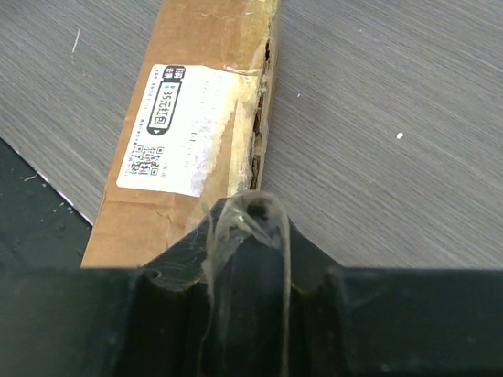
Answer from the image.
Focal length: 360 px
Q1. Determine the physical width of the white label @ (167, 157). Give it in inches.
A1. 1.8in

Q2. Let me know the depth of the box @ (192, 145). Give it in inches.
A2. 7.3in

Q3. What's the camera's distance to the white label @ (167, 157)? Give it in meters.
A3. 0.184m

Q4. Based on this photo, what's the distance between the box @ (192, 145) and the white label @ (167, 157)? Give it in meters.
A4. 0.014m

